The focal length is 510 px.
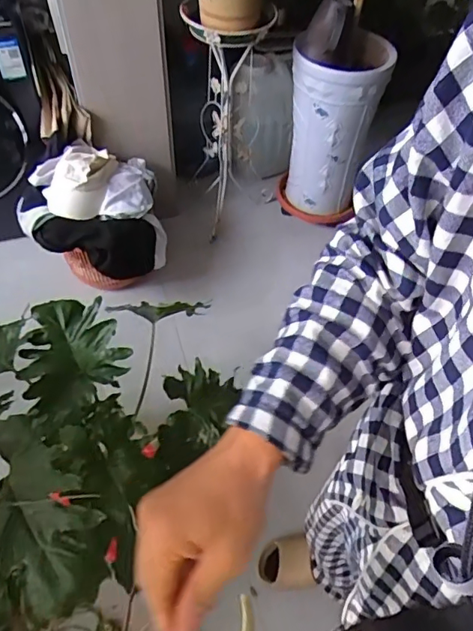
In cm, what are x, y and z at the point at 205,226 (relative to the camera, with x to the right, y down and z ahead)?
(-11.5, -33.4, 192.1)

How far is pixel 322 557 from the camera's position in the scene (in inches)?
37.27

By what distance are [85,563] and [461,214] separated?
76.3 cm

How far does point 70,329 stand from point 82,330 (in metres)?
0.04

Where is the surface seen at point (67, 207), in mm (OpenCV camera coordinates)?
(-478, -308, 1467)

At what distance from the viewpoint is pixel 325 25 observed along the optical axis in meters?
1.41

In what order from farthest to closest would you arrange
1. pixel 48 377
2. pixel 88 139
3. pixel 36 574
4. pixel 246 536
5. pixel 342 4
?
pixel 88 139 > pixel 342 4 > pixel 48 377 > pixel 36 574 > pixel 246 536

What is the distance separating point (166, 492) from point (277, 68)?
181.5cm

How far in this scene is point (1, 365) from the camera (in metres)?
1.14

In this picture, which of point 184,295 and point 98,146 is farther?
point 184,295

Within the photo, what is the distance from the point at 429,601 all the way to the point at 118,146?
1.60m

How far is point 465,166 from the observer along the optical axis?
11.63 inches

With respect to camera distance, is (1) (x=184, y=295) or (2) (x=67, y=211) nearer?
(2) (x=67, y=211)

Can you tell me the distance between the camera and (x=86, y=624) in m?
1.17

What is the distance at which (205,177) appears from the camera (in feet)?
6.54

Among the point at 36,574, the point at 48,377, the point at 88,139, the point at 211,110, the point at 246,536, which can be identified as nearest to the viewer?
the point at 246,536

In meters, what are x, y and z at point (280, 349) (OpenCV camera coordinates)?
(0.034, 0.026, 0.397)

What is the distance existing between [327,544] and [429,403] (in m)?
0.65

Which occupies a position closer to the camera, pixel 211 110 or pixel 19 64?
pixel 19 64

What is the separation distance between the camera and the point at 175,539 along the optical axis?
1.102 ft

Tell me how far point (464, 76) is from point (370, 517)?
14.39 inches

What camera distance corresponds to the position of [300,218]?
205.5 cm

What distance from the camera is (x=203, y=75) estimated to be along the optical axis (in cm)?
165.5
